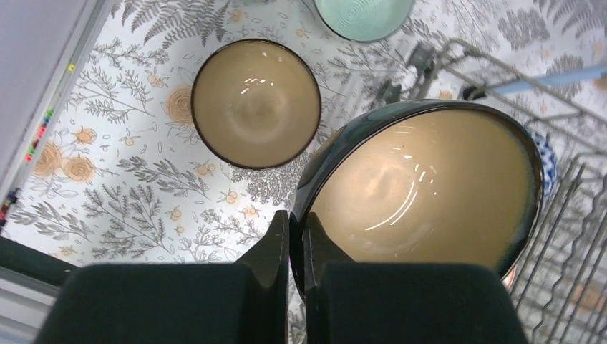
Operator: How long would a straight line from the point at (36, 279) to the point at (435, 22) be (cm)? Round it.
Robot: about 58 cm
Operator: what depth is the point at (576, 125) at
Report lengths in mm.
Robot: about 423 mm
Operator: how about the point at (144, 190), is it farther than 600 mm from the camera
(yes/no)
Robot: no
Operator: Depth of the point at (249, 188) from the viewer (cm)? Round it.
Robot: about 37 cm
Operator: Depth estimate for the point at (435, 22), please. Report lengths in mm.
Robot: about 390 mm
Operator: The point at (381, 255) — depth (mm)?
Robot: about 170 mm
